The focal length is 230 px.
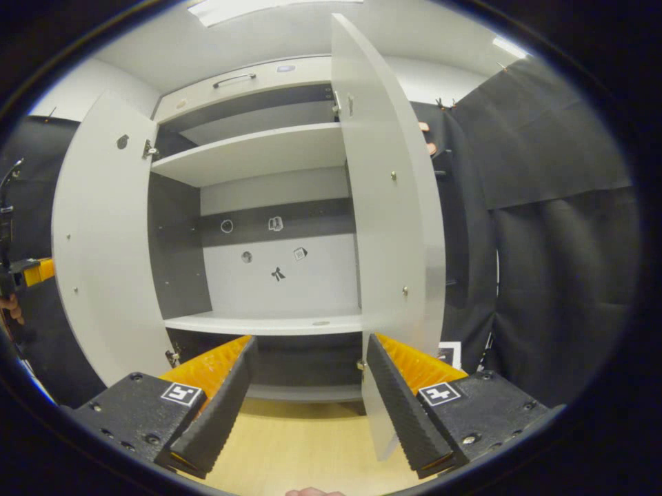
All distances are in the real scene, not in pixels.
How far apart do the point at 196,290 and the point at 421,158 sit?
2.297 ft

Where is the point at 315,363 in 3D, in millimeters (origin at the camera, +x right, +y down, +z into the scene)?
(-39, 390, 576)

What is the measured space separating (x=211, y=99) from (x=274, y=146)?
0.761ft

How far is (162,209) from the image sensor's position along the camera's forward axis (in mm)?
452

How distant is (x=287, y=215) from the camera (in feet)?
2.13

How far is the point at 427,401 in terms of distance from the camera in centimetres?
6.1

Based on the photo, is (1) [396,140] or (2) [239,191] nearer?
(1) [396,140]

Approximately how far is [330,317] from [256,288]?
283 millimetres

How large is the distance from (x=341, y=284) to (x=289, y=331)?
0.27 meters

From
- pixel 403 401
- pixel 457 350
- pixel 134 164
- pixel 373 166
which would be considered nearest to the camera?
pixel 403 401

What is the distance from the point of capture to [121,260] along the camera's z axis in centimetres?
30.2

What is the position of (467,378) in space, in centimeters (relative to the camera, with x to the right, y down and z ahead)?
(6.4, 6.5, 6.9)

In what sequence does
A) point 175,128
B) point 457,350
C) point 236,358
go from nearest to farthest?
point 236,358 → point 175,128 → point 457,350

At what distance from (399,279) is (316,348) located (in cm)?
53.2

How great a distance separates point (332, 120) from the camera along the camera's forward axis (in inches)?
21.90

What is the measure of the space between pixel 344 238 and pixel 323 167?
252 millimetres

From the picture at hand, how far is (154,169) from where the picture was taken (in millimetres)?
386

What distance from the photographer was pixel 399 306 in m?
0.18

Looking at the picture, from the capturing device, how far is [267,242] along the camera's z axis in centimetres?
65.8

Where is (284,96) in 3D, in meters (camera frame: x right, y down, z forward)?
(-0.103, -0.430, 0.416)

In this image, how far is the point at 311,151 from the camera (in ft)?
1.62

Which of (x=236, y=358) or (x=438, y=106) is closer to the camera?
(x=236, y=358)

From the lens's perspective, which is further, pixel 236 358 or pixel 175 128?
pixel 175 128
